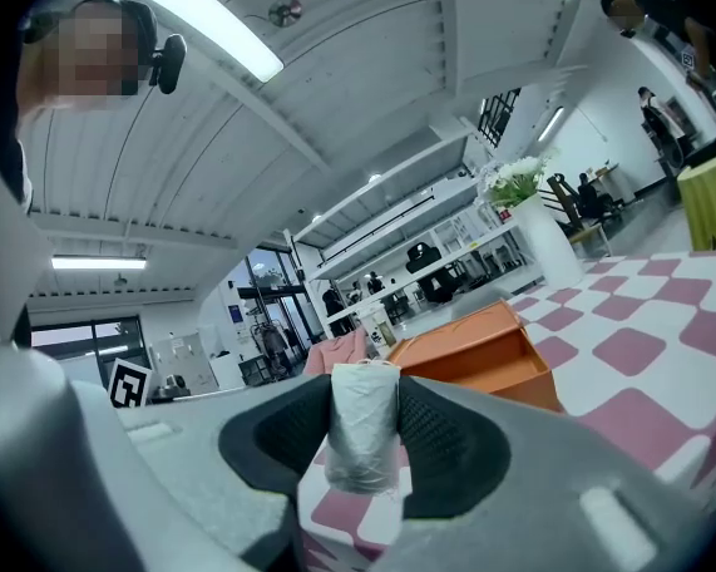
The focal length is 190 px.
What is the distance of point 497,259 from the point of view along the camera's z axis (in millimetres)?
3363

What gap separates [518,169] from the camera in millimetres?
304

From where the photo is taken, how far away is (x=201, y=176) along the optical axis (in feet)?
4.938

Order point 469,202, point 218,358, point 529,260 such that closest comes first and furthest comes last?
1. point 529,260
2. point 469,202
3. point 218,358

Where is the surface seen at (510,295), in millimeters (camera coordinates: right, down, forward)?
(665, 43, 688)

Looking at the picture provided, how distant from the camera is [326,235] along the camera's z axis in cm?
201.1

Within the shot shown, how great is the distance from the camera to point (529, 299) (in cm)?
40.8

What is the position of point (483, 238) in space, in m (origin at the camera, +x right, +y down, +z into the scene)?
(0.901, -0.339, 1.189)

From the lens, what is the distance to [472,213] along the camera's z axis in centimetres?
415.0

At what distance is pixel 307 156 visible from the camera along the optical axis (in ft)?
6.027

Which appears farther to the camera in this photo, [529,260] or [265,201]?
[265,201]

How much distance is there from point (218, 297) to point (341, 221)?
13.053 ft

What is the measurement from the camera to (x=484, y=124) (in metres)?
3.456

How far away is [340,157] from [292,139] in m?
0.755

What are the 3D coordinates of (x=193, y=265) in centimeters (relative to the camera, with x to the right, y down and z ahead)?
(-290.2, -35.7, 275.2)

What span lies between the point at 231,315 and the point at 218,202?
3125 millimetres

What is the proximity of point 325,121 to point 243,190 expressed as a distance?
1271 mm

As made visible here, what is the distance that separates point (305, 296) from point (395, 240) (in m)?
6.036

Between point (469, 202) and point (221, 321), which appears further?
point (221, 321)

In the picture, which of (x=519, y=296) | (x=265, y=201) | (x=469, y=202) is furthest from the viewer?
(x=265, y=201)

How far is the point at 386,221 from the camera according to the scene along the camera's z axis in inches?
265.92

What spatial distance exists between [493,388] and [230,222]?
3185 millimetres
